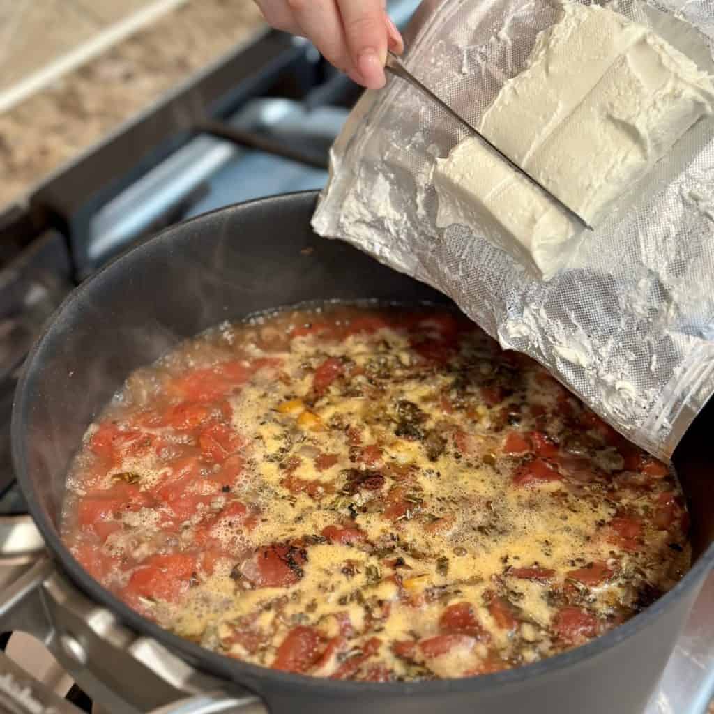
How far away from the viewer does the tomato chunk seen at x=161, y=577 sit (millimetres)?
That's 507 mm.
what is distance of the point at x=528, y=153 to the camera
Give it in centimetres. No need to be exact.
I'd say 51 cm.
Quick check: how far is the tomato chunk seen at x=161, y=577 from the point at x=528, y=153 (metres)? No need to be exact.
Roughly 0.20 m.
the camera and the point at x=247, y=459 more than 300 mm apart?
Yes
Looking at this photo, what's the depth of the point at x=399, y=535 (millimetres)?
About 523 mm from the camera.
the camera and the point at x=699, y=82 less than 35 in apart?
Yes
